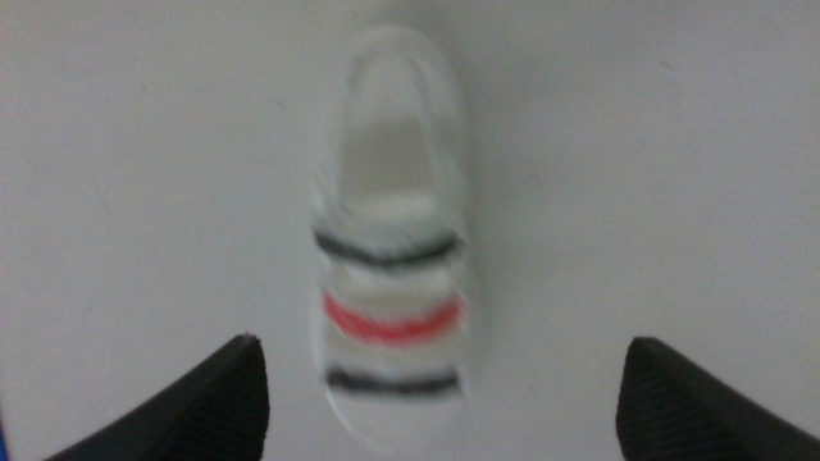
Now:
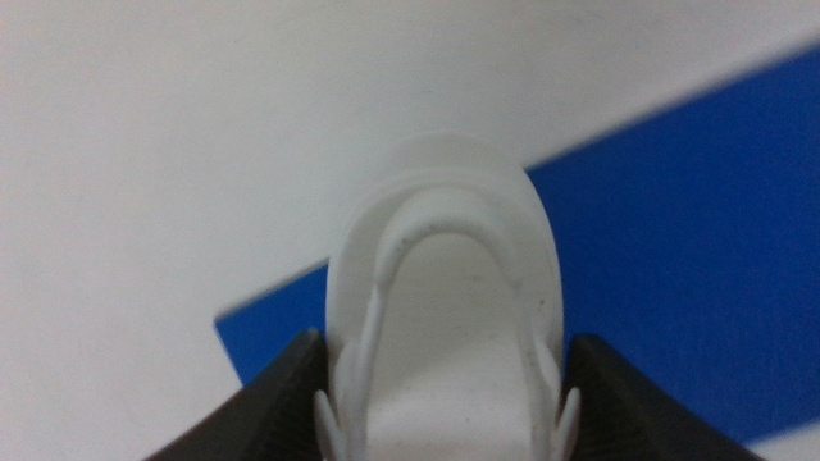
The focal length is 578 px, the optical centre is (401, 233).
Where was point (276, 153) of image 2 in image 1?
out of view
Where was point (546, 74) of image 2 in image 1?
out of view
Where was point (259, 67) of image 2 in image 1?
out of view
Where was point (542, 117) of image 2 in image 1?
out of view
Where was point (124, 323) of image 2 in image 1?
out of view
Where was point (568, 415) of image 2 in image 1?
on the gripper
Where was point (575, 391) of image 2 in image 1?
on the gripper
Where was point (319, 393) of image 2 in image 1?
on the gripper
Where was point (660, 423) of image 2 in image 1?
on the gripper
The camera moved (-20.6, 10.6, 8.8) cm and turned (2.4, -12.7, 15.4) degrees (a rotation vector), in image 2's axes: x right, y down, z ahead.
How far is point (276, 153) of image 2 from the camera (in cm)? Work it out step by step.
Same point in image 1: out of view, so can't triangulate
Depth by eye ≈ 18.4 cm
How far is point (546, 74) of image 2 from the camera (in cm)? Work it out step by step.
Same point in image 1: out of view, so can't triangulate
Depth by eye ≈ 16.5 cm
